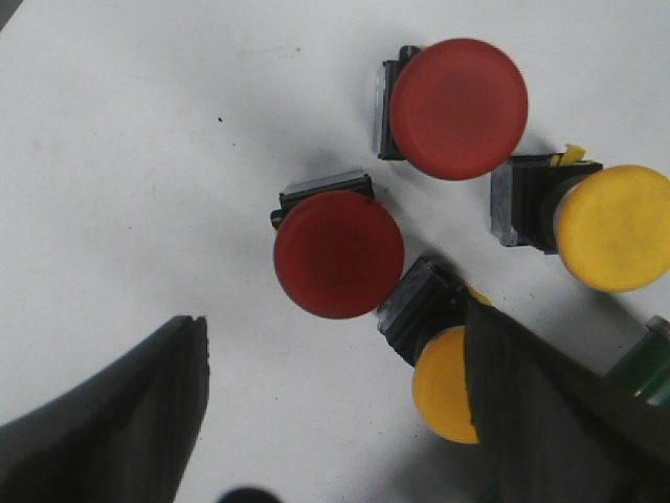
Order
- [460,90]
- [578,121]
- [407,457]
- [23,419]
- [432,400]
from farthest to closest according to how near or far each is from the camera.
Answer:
[407,457]
[578,121]
[432,400]
[460,90]
[23,419]

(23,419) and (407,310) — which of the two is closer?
(23,419)

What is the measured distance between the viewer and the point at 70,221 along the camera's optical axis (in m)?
0.215

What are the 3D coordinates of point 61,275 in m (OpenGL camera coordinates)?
(-0.117, -0.020, -0.220)

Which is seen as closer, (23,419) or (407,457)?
(23,419)

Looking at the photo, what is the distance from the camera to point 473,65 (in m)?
0.138

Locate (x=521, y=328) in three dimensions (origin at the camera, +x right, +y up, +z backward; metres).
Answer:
(0.038, -0.020, -0.105)

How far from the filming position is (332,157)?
216 mm

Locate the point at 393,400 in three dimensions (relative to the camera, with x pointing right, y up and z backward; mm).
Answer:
(27, -81, -241)

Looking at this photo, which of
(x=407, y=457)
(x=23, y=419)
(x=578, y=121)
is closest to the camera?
(x=23, y=419)

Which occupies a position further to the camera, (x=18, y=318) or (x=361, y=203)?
(x=18, y=318)

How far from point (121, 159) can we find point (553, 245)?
0.168m

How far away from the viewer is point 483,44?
139 millimetres

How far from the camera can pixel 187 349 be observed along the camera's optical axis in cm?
10.7

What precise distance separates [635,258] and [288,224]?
0.103 metres

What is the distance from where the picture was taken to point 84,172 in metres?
0.212

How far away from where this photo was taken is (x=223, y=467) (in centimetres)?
24.3

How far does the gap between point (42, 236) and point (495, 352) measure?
0.192m

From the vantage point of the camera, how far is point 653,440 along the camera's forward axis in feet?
0.219

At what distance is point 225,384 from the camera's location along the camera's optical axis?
0.234 m

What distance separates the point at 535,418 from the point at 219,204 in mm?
159

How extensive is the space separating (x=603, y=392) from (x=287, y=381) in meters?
0.173

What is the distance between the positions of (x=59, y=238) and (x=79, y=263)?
1.3 cm
